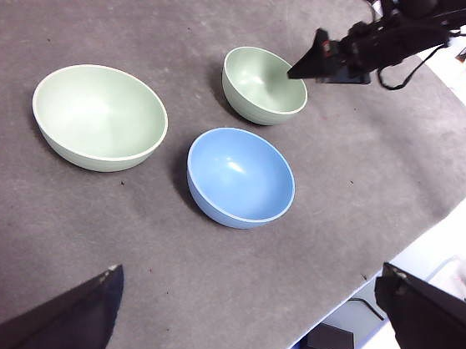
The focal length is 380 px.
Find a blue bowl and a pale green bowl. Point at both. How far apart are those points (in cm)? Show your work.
Blue bowl: at (241, 181), depth ≈ 50.9 cm
Pale green bowl: at (260, 91), depth ≈ 63.3 cm
Difference across the image ≈ 15.9 cm
Depth difference = 63.3 - 50.9 = 12.4 cm
Distance = sqrt(difference across the image^2 + depth difference^2) = sqrt(15.9^2 + 12.4^2) = 20.2 cm
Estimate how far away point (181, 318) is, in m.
0.39
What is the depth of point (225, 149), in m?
0.50
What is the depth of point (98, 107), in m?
0.47
